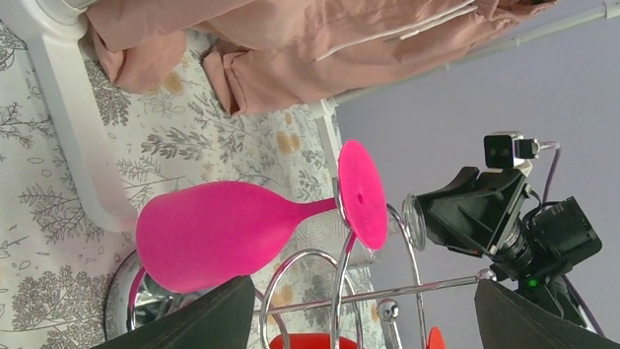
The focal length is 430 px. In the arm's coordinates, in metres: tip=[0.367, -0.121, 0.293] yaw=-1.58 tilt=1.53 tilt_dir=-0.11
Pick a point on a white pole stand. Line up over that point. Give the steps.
White pole stand: pixel (45, 23)
Going straight down, the gripper lands: left of the picture
Gap right in the picture ~ -0.059 m (measured in the arm's xy plane; from this camera angle, the point appears right of the landing spot)
Gap up in the picture ~ 0.244 m
Picture right, in the arm's axes = (cos(yaw), sin(yaw)) = (cos(-1.58), sin(-1.58)) = (-0.009, -1.000)
Picture up, in the arm's axes = (-sin(yaw), cos(yaw)) = (1.000, -0.009)
Move = gap right * picture right + gap up * picture up = -0.059 * (-0.009, -1.000) + 0.244 * (1.000, -0.009) = (0.245, 0.057) m
Target = tip + move = (0.367, -0.121) + (0.245, 0.057) = (0.612, -0.064) m
Length of the move = sqrt(0.245**2 + 0.057**2) = 0.252 m
Lined up before the move (within 0.02 m)? 0.252 >= 0.02, so no
